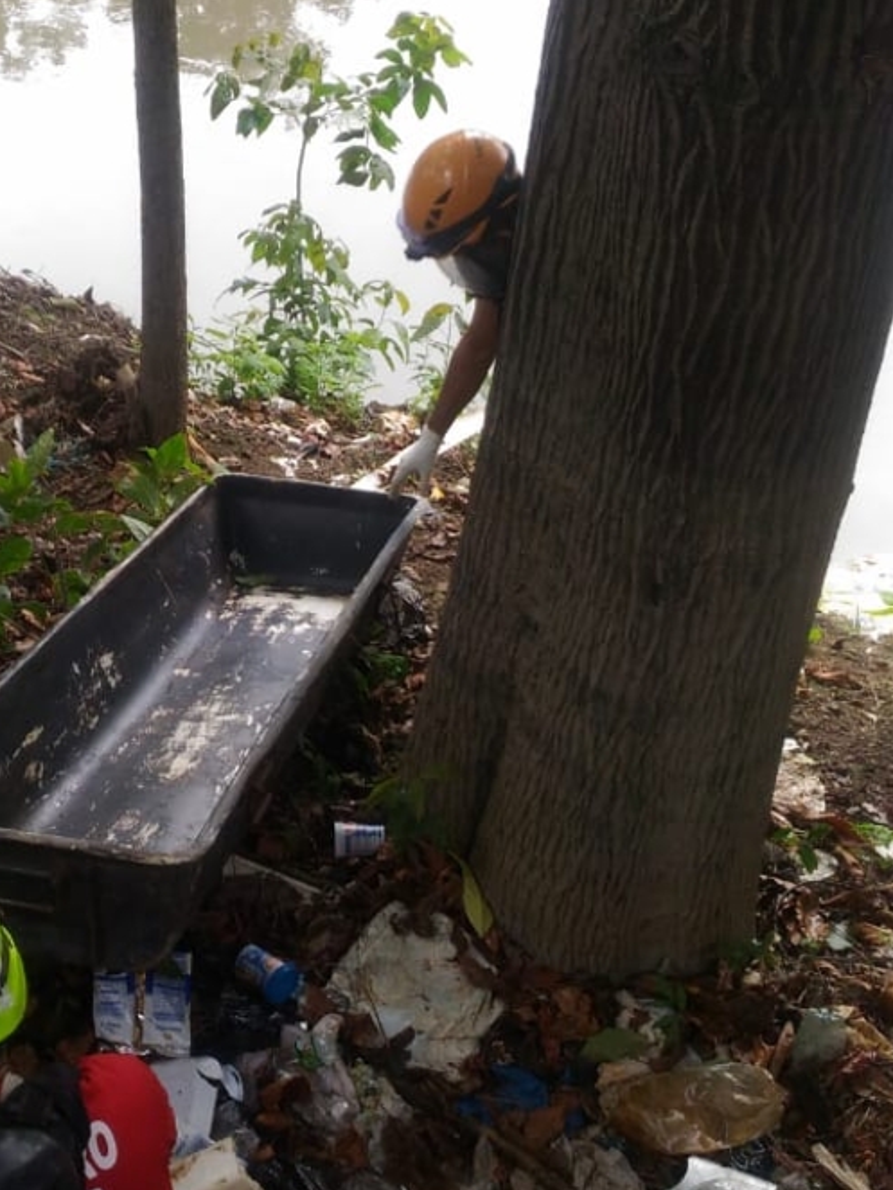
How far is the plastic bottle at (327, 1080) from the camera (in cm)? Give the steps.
Edges: (317, 1021), (343, 1131)
Actual size ~ 24.2 cm
Apparent size = sqrt((343 - 317)**2 + (1131 - 1021)**2) = 113 px
Focal length ~ 1440 px
Distance from the camera = focal length * actual size / apparent size = 1440 * 24.2 / 113 = 308.4 cm
